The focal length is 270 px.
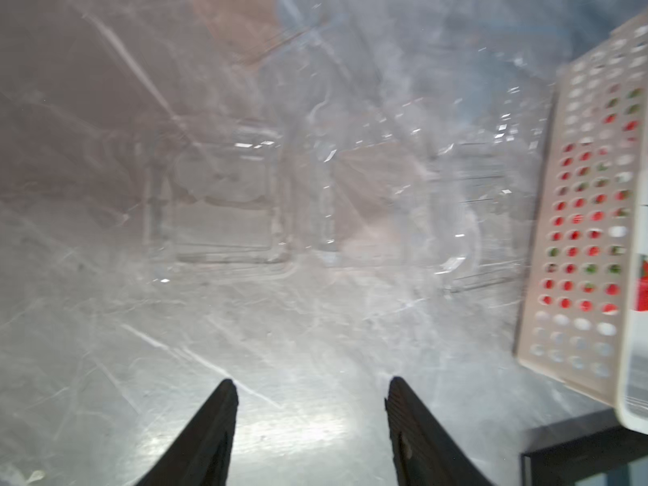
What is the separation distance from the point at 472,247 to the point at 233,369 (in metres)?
0.24

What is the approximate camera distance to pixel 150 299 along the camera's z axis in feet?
0.60

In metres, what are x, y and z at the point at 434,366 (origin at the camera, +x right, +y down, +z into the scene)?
(0.100, 0.104, 0.251)

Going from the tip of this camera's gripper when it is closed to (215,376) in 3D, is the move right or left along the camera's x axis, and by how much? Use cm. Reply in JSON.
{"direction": "left", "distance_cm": 7.5}

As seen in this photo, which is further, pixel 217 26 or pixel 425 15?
pixel 425 15

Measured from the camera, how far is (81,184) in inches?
6.81

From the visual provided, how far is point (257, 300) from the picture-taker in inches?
8.06

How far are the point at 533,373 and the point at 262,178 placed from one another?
12.76 inches

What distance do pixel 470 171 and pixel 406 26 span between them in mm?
143

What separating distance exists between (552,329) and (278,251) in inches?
9.87

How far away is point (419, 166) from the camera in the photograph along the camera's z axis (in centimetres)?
25.5

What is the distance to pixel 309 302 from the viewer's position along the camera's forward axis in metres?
0.22

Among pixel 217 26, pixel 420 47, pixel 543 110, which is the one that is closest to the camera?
pixel 217 26

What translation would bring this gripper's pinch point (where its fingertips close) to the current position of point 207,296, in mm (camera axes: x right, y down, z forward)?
(-81, -13, 98)

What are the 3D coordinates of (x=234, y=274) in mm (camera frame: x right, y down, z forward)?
(-67, 22, 200)

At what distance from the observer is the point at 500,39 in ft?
0.97

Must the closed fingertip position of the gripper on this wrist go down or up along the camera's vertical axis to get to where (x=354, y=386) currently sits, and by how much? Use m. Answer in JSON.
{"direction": "down", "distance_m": 0.061}

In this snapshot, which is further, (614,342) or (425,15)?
(425,15)

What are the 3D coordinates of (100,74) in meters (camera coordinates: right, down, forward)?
(-0.152, -0.107, 0.179)

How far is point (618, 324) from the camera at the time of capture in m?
0.21

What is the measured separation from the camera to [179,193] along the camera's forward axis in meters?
0.19

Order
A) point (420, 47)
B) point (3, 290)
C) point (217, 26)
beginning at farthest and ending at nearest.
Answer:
point (420, 47), point (217, 26), point (3, 290)

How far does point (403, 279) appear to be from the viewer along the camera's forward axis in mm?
245

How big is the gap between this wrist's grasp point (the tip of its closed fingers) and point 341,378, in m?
0.14

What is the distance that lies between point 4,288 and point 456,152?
358 millimetres

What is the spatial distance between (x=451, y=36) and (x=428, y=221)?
18.0 cm

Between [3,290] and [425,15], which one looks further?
[425,15]
